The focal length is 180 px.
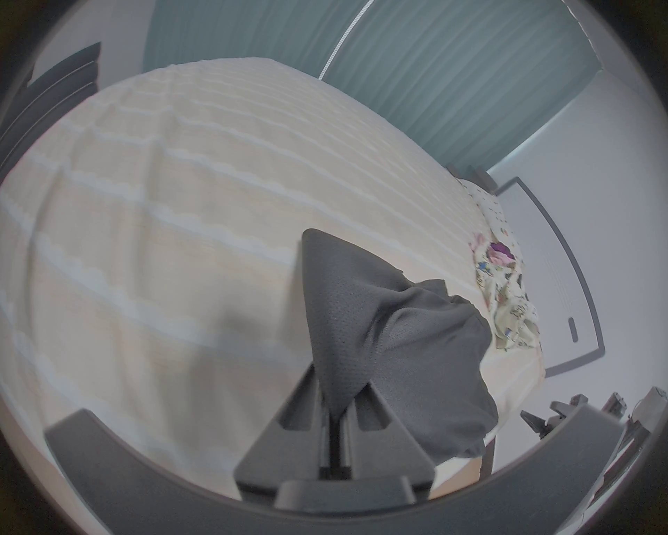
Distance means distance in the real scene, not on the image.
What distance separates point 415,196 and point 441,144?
4.778ft

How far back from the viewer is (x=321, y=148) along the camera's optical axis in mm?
268

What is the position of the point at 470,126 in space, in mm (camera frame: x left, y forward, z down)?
(-1151, 1033, -1178)

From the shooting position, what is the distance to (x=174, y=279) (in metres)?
0.10

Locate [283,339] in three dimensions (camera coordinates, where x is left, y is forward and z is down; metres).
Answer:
(0.034, 0.117, 0.049)

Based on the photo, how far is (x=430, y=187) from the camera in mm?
521

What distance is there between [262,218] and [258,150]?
0.11 metres

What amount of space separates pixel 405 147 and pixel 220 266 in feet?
2.86

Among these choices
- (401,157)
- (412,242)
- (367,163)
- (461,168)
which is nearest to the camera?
(412,242)

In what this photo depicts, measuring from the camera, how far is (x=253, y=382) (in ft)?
0.31

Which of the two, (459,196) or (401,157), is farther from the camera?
(459,196)

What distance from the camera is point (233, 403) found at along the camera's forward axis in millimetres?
82

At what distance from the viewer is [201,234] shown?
11.8 centimetres

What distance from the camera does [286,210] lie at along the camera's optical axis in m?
0.17

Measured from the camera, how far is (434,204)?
0.45 metres

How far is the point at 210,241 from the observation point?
0.393ft

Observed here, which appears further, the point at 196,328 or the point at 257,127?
the point at 257,127

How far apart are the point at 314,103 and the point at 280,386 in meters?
0.61

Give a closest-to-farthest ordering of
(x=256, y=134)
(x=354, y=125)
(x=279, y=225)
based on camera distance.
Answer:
1. (x=279, y=225)
2. (x=256, y=134)
3. (x=354, y=125)

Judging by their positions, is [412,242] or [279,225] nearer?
[279,225]

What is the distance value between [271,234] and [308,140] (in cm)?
21.2

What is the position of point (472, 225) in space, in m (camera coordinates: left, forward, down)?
(-0.588, 0.636, -0.177)

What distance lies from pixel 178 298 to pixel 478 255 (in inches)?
24.29
